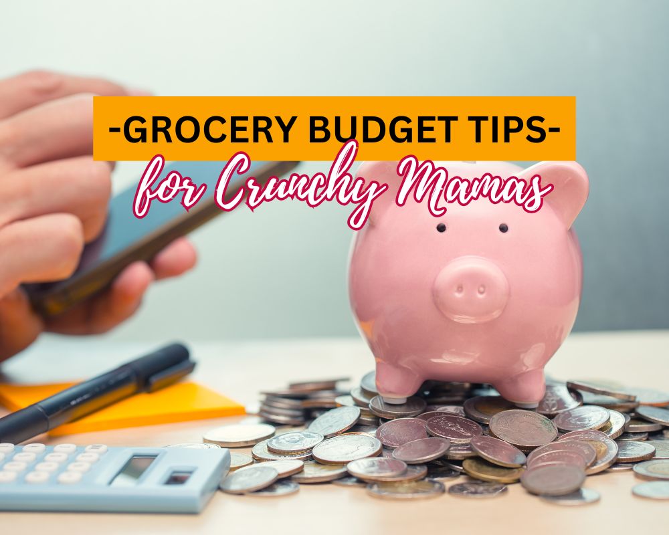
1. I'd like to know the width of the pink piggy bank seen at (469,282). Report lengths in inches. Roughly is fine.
4 in, roughly.
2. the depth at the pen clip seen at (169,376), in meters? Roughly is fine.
0.44 m, roughly.
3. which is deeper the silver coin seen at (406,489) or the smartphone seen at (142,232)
The farther one is the smartphone.
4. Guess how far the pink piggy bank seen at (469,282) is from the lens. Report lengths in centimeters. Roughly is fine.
It's roughly 35 cm from the lens.
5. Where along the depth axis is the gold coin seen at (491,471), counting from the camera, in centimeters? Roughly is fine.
The camera is 33 cm from the gold coin seen at (491,471).
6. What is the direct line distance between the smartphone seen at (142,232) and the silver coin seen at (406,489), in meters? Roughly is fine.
About 0.21 m apart.
